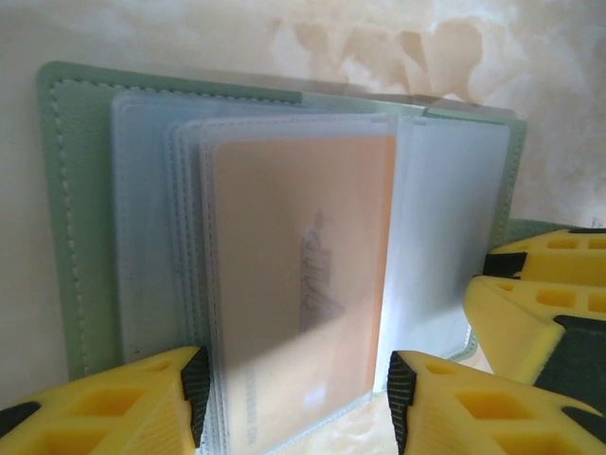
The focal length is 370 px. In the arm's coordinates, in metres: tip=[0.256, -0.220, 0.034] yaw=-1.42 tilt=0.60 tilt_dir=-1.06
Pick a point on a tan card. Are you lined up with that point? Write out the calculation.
Tan card: at (303, 266)
Going straight down, the gripper lands at: (282, 350)
Offset right in the picture ~ 0.007 m
Offset up in the picture ~ 0.023 m
Picture right, in the arm's axes = (cos(yaw), sin(yaw)) = (cos(-1.42), sin(-1.42)) = (0.150, -0.989)
Picture up, in the arm's axes = (-sin(yaw), cos(yaw)) = (0.989, 0.150)
Move = offset right * picture right + offset up * picture up = 0.007 * (0.150, -0.989) + 0.023 * (0.989, 0.150) = (0.024, -0.003) m
New position = tip + move = (0.256, -0.220) + (0.024, -0.003) = (0.280, -0.223) m
Distance to move = sqrt(0.024**2 + (-0.003)**2) = 0.024 m
Lined up (within 0.02 m)? 0.024 >= 0.02, so no
